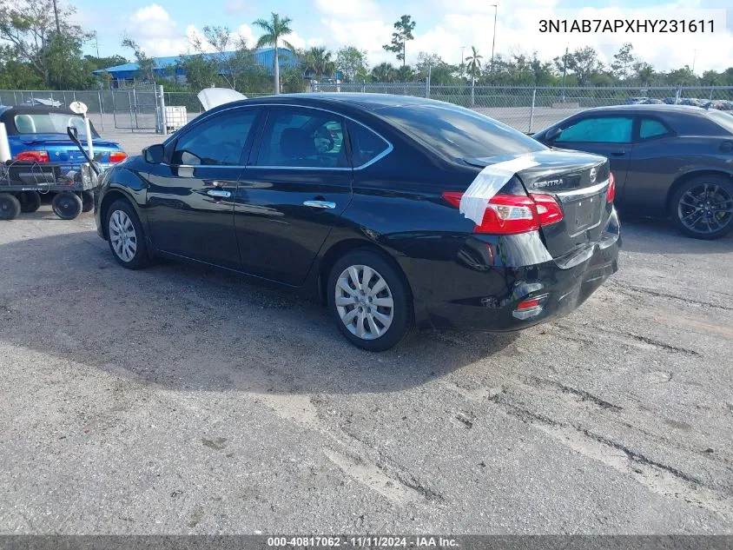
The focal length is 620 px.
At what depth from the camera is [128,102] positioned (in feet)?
96.7

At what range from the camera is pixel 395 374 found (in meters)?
4.02

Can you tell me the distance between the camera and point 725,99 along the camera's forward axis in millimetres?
19210

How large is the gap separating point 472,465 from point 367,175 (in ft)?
6.54

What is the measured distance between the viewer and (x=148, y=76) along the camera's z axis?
190 feet

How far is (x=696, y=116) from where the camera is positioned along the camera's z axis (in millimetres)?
7880

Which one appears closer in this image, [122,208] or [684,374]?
[684,374]

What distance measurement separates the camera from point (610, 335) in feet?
15.2

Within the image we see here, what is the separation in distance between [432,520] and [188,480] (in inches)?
45.4

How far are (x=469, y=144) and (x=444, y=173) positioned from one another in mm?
594

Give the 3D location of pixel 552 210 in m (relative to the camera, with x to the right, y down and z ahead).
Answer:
(1.13, -0.39, 3.75)

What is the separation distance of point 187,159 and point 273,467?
3.30 m

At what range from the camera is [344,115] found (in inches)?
173

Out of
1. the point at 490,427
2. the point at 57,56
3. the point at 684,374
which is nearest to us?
the point at 490,427

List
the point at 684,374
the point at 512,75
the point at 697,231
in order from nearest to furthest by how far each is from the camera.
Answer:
the point at 684,374 < the point at 697,231 < the point at 512,75

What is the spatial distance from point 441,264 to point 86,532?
2310mm

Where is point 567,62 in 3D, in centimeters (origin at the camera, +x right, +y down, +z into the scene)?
(1762, -1865, 5439)

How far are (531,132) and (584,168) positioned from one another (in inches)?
541

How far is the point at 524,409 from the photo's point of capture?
358 cm

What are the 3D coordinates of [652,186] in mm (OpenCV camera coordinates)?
(3699, -1145, 8021)

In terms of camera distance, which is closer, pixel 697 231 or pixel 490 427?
pixel 490 427

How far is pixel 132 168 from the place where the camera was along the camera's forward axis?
235 inches

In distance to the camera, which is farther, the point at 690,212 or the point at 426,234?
the point at 690,212
